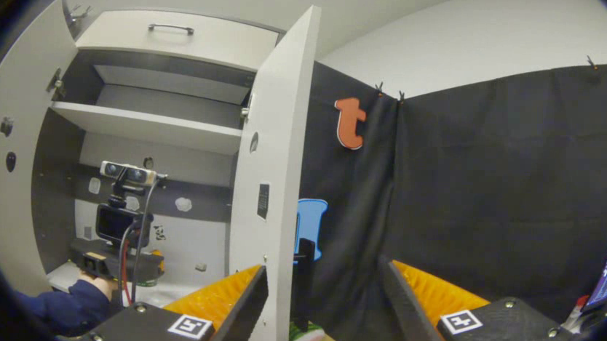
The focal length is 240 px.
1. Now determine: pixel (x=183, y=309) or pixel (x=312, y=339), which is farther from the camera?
Pixel (x=312, y=339)
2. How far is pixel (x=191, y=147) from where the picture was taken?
About 56.0 cm
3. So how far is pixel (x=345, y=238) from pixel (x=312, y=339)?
About 48.5 cm
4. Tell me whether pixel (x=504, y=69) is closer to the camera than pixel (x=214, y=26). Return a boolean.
False
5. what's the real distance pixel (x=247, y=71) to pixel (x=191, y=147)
About 26.8 cm
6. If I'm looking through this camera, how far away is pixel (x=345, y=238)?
About 91.1 cm
